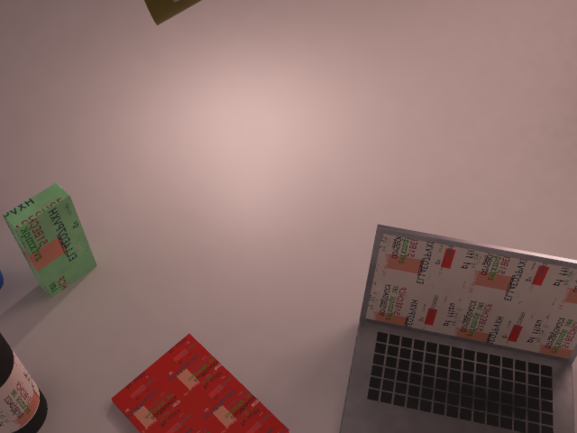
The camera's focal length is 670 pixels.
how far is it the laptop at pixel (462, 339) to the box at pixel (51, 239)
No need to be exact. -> About 64 centimetres
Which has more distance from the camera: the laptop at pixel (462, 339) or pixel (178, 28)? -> Pixel (178, 28)
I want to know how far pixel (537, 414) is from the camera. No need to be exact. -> About 96 centimetres
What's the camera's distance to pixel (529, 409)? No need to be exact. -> About 96 centimetres
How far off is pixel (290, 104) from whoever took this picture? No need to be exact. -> About 136 centimetres
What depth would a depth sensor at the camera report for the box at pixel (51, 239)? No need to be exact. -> About 100 centimetres
